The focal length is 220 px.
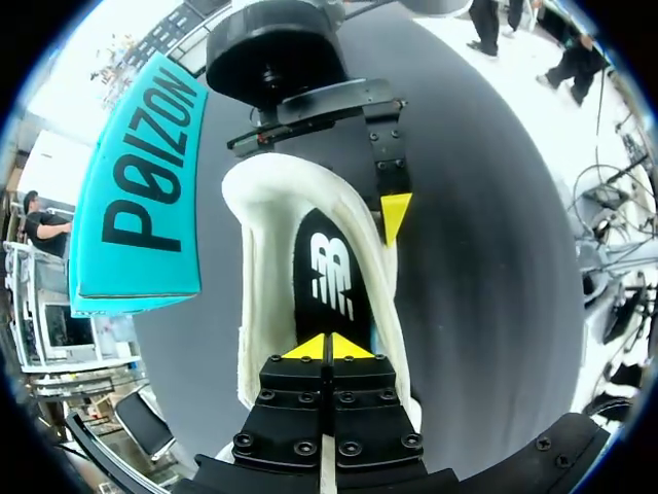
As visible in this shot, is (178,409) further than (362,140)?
Yes

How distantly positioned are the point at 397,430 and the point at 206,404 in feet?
1.01

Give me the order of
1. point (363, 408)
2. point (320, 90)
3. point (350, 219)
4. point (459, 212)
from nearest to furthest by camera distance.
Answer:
point (363, 408), point (350, 219), point (320, 90), point (459, 212)

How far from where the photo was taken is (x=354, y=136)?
0.19m

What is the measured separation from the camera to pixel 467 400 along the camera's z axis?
0.434 feet

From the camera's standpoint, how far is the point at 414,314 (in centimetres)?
15.9

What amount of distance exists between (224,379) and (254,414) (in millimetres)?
207

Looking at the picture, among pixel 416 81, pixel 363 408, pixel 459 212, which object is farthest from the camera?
pixel 416 81

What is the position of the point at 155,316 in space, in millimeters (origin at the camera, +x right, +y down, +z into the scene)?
(-288, 106, 263)

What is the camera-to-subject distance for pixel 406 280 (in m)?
0.16

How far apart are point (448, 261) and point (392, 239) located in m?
0.06

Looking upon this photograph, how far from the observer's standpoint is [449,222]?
0.517ft

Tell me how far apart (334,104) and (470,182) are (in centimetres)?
13.1

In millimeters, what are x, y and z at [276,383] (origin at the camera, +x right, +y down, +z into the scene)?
(-21, 52, 73)

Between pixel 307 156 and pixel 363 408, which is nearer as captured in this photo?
pixel 363 408

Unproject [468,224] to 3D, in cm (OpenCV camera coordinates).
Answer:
(11.4, -2.3, 15.3)

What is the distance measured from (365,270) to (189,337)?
0.27 m

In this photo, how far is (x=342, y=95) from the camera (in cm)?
10.8

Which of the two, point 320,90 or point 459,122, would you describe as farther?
point 459,122

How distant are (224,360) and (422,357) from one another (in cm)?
21.1

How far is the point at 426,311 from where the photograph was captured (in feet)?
0.51

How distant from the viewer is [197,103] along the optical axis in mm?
262

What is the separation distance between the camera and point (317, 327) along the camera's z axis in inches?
5.67
